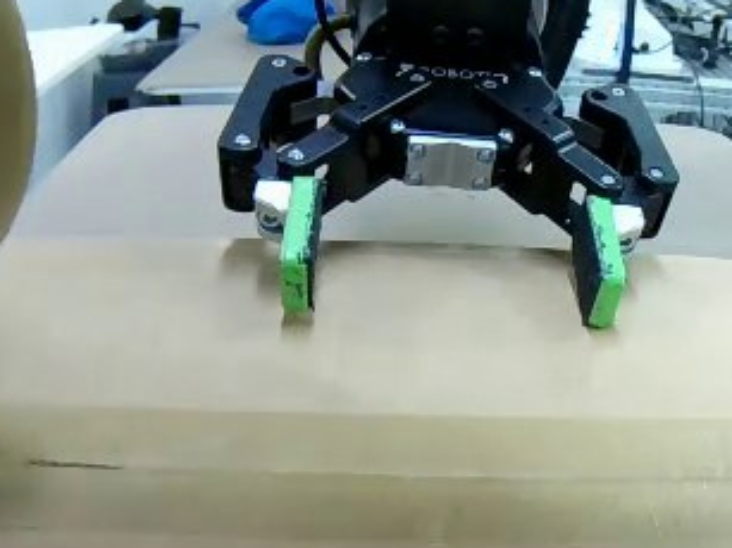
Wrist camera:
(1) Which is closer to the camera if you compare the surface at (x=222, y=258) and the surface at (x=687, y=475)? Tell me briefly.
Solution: Closer: the surface at (x=687, y=475)
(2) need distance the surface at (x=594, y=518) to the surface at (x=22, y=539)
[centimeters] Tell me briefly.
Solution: Around 12.4 cm.
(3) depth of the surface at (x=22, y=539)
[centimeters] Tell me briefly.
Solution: Estimated at 17.0 cm.
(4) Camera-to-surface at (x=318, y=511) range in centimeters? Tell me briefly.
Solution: 17.8 cm or so.
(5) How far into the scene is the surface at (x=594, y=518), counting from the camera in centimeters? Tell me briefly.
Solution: Maybe 17.4 cm.
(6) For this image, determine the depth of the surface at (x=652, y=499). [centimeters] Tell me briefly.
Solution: The camera is 17.8 cm from the surface at (x=652, y=499).
